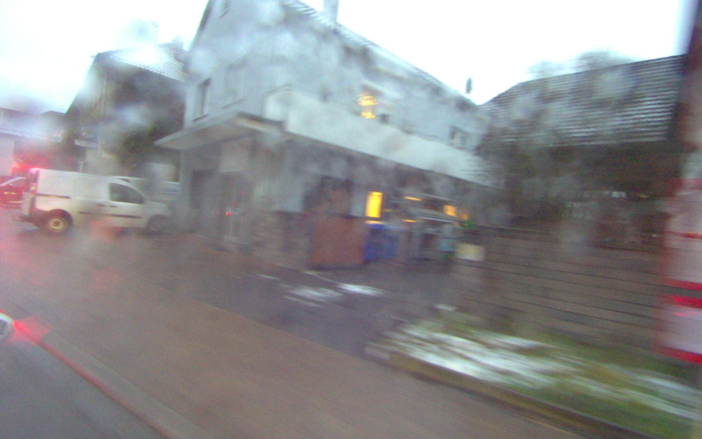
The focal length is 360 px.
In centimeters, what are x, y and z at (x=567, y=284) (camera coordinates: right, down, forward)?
(306, 75, 512)

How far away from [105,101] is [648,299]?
23.5 meters

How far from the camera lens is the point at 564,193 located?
532 cm

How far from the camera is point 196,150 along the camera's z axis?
44.0 feet

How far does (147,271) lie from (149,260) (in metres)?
1.05

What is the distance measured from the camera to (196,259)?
28.2 feet

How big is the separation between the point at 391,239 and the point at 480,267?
236 inches

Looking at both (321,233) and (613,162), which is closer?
(613,162)

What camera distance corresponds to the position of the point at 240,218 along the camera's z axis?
10176 millimetres

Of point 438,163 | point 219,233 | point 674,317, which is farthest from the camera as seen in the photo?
point 438,163

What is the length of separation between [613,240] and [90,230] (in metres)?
13.7

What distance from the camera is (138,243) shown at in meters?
9.97

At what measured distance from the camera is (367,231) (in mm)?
10578

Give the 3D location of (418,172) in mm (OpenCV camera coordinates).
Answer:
(2323, -1922, 12639)

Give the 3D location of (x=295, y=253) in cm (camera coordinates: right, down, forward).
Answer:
(-137, 56, 876)

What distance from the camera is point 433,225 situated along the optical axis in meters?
13.8

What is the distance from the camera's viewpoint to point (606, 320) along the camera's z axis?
4826 millimetres

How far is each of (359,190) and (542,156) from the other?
7.53 m

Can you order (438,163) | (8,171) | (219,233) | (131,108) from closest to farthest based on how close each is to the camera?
(219,233) → (438,163) → (131,108) → (8,171)

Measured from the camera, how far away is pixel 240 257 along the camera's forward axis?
951 centimetres

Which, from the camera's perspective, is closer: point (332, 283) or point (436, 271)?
point (332, 283)

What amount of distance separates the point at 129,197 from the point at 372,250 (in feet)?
26.1
